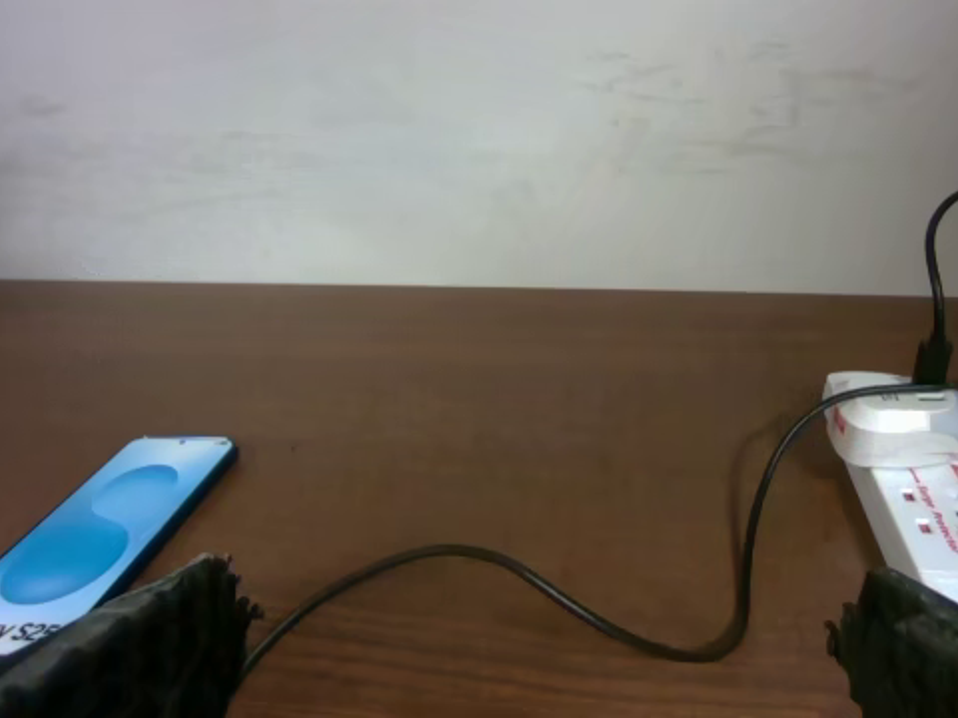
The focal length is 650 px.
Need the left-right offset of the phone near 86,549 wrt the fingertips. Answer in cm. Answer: left: 23.8 cm
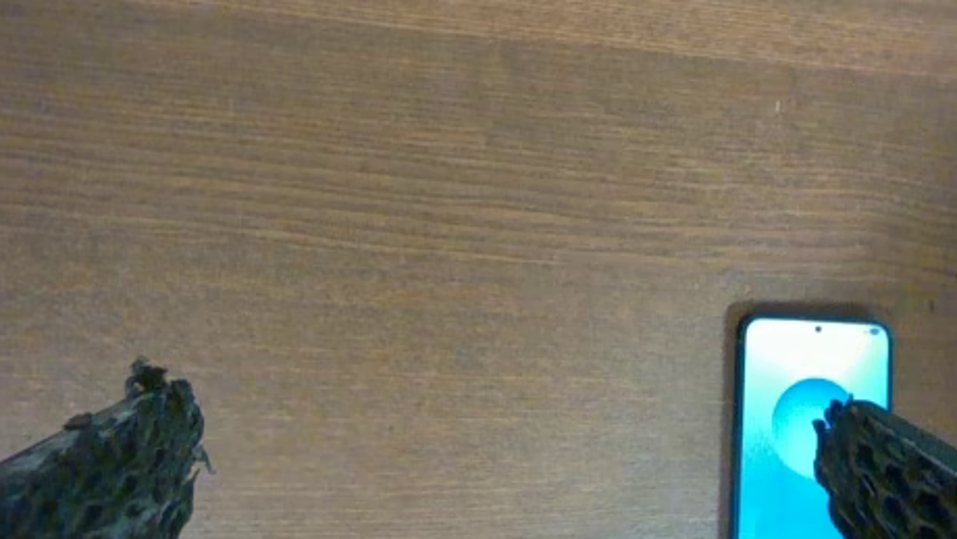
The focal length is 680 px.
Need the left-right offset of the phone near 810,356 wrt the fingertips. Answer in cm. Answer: right: 13.7 cm
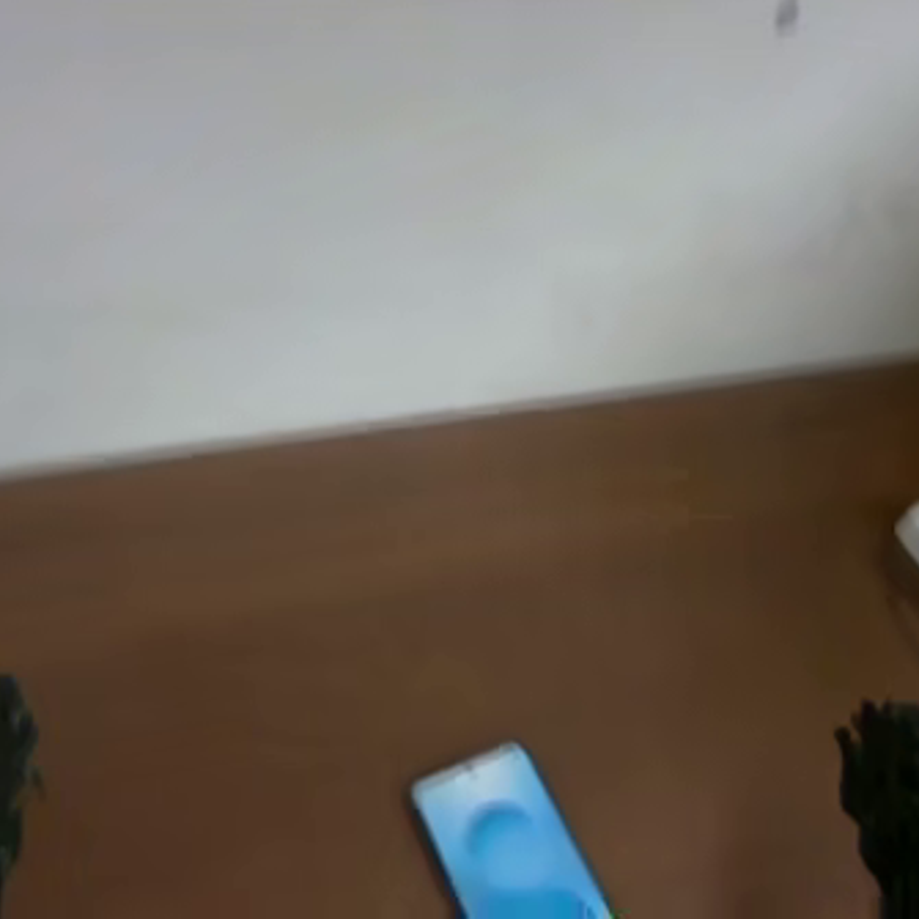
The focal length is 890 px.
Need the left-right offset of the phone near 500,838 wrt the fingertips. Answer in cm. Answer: right: 2.4 cm
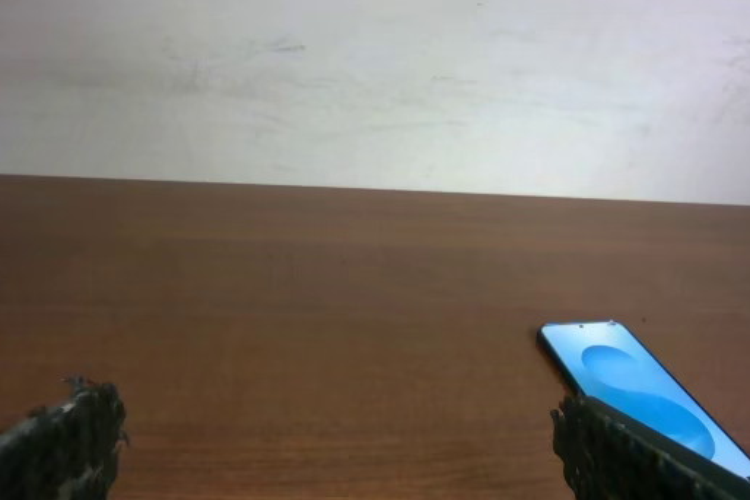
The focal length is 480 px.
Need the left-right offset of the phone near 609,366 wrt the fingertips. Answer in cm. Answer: right: 19.2 cm
